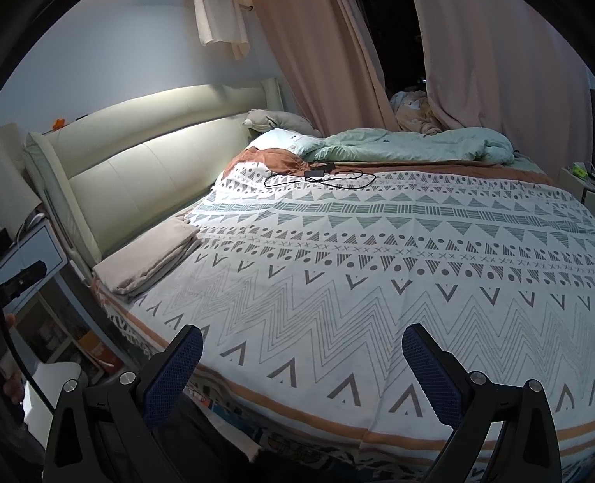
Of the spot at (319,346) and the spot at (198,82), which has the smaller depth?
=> the spot at (319,346)
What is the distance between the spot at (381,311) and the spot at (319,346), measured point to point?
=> 0.104 m
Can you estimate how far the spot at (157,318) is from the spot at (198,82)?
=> 1.507 m
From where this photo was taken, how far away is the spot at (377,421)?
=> 0.184 m
